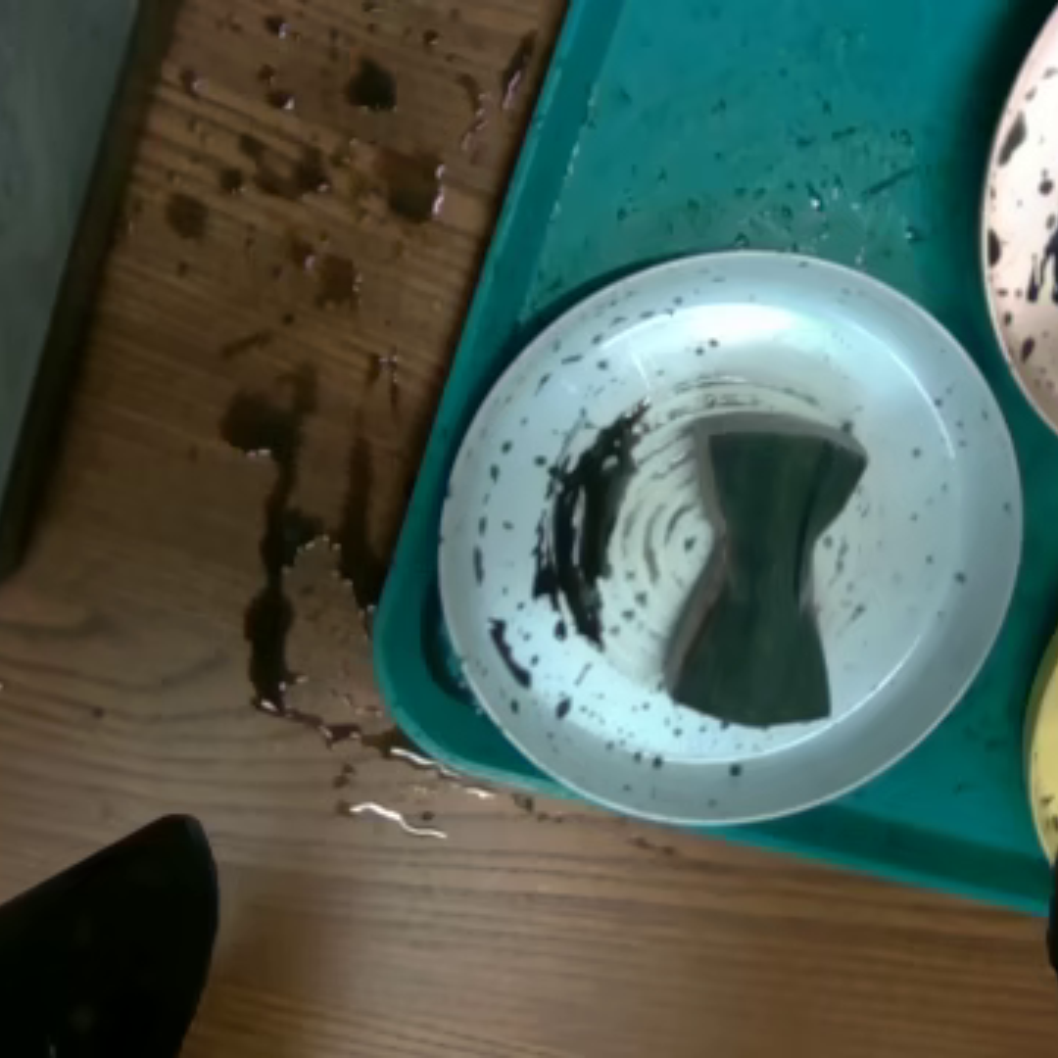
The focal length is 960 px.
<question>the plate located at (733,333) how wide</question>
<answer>approximately 186 millimeters</answer>
